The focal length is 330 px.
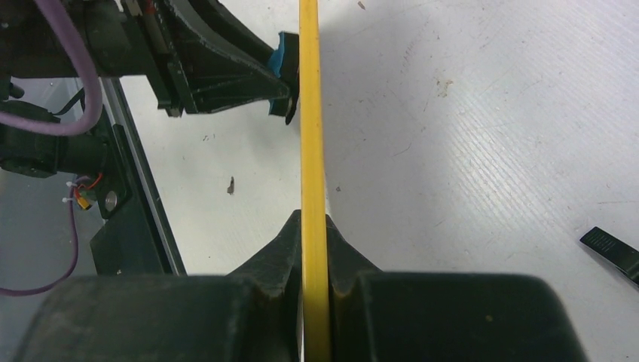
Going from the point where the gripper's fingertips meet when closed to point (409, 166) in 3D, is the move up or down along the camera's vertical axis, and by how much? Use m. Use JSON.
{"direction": "up", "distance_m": 0.030}

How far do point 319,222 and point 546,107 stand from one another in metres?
0.24

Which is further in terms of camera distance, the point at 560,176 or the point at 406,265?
the point at 406,265

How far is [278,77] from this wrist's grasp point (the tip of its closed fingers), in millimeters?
154

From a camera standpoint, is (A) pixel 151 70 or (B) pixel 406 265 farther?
(B) pixel 406 265

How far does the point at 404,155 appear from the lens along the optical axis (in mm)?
284

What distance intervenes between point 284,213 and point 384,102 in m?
0.15

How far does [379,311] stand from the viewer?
0.03 meters

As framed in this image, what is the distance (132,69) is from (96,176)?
34.5cm

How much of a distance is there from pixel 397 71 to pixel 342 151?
88 millimetres

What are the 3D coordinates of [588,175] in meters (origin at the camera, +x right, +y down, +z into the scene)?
(0.183, -0.003, 0.218)

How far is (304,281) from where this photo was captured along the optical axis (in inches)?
3.02

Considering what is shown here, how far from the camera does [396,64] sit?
0.979 feet

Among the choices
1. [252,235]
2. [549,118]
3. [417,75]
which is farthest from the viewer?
[252,235]

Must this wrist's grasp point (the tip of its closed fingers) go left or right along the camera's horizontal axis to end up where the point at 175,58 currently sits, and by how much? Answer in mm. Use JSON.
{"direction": "left", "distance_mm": 94}

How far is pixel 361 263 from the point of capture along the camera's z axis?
90 mm

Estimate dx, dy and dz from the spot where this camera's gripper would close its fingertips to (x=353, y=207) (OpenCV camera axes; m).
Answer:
(0.037, 0.007, 0.151)

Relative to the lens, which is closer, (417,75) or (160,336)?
(160,336)

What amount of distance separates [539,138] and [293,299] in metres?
0.23

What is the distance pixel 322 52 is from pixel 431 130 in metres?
0.14

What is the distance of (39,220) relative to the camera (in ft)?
2.01

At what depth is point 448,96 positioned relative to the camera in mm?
271

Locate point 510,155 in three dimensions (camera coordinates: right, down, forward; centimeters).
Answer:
(14.5, -1.8, 24.3)

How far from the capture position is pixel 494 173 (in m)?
0.25

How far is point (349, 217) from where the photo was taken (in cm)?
30.1

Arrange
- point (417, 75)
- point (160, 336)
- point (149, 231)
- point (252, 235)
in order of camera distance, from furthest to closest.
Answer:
1. point (149, 231)
2. point (252, 235)
3. point (417, 75)
4. point (160, 336)

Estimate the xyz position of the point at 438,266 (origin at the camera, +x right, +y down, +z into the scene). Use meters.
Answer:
(0.096, 0.068, 0.257)
